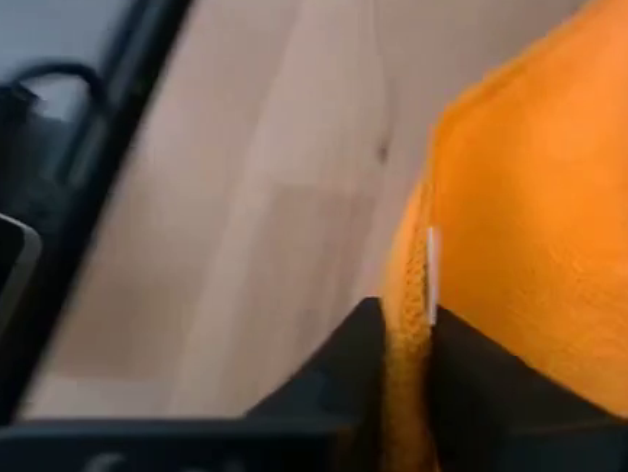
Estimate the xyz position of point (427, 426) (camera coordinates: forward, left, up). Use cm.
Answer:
(8.5, -2.1, -3.5)

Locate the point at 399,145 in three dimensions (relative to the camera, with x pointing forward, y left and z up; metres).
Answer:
(0.147, -0.027, 0.028)

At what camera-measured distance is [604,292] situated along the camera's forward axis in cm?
10.8

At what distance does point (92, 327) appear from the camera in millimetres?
158

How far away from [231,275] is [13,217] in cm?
7.9

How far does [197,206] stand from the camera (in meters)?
0.162

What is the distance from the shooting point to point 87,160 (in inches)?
7.13

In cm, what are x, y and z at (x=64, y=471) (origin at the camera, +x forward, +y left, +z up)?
(3.6, 1.8, -1.7)

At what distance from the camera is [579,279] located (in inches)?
4.34

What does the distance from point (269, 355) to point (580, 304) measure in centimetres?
8.4

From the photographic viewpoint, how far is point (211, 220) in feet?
0.520

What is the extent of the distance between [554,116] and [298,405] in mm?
111

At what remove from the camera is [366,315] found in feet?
0.313

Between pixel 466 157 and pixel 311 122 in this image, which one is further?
pixel 311 122

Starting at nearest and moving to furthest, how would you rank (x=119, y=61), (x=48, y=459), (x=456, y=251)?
1. (x=48, y=459)
2. (x=456, y=251)
3. (x=119, y=61)

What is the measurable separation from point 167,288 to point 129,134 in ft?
0.217

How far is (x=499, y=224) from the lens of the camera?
122mm

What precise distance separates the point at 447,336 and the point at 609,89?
9.2cm

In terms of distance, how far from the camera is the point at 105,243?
0.168 m

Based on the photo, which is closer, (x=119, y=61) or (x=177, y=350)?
(x=177, y=350)

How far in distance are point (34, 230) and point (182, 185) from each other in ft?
0.169

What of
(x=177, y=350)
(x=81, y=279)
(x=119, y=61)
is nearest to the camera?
(x=177, y=350)

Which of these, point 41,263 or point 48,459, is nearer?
point 48,459
